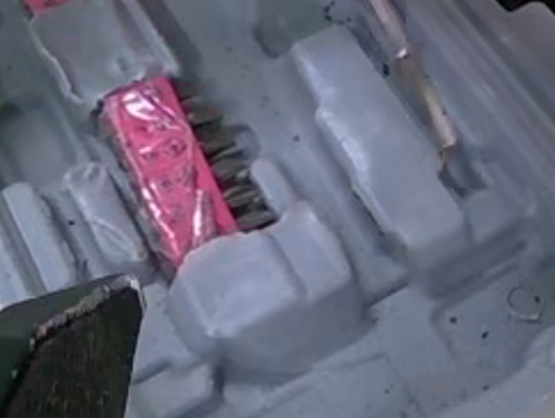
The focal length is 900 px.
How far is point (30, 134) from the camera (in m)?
0.220
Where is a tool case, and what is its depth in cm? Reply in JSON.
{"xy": [411, 311], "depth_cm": 20.1}
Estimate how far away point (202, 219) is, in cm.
19.9
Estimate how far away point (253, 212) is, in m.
0.206
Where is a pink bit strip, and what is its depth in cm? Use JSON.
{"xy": [147, 127], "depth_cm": 20.9}
